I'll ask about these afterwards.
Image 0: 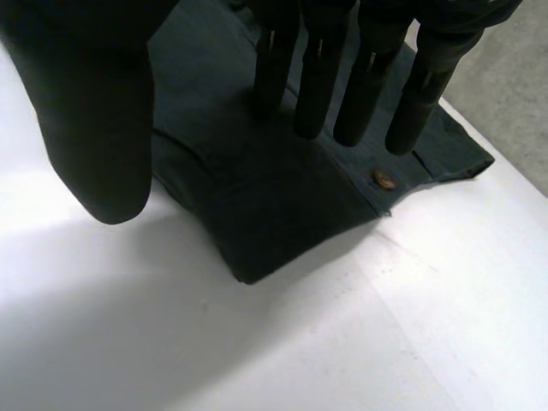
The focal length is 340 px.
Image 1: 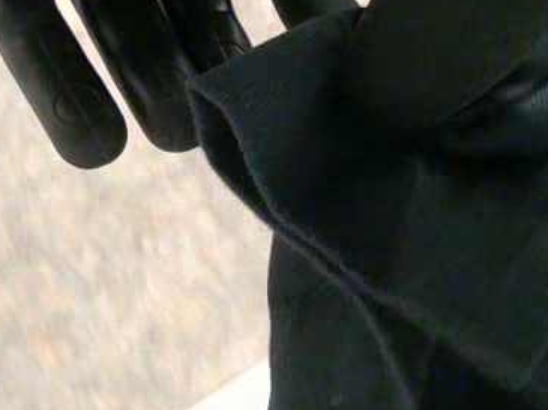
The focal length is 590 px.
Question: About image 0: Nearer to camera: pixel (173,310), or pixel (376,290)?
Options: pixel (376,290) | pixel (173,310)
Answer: pixel (173,310)

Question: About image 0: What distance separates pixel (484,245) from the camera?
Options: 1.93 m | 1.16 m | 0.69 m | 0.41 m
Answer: 0.41 m

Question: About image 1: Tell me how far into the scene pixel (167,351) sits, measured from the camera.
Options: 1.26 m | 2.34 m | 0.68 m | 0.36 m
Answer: 0.68 m

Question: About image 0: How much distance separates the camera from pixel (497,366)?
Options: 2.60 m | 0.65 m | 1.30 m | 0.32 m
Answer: 0.32 m

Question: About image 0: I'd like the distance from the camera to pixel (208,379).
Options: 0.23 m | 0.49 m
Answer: 0.23 m

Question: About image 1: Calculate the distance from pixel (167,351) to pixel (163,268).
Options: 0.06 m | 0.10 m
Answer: 0.10 m

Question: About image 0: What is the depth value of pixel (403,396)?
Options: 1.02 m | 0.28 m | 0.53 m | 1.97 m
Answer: 0.28 m

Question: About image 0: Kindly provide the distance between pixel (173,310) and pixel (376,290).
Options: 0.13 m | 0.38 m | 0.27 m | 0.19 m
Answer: 0.19 m

